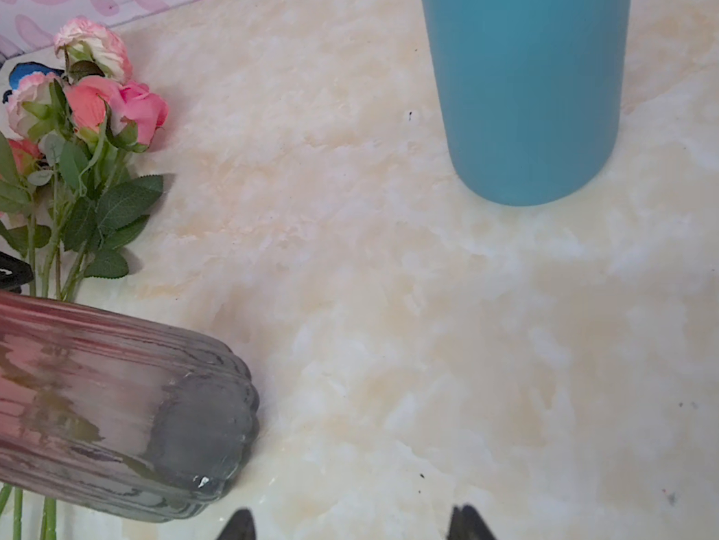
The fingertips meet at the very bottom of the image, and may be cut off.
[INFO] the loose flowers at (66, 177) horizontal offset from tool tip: 0.252 m left
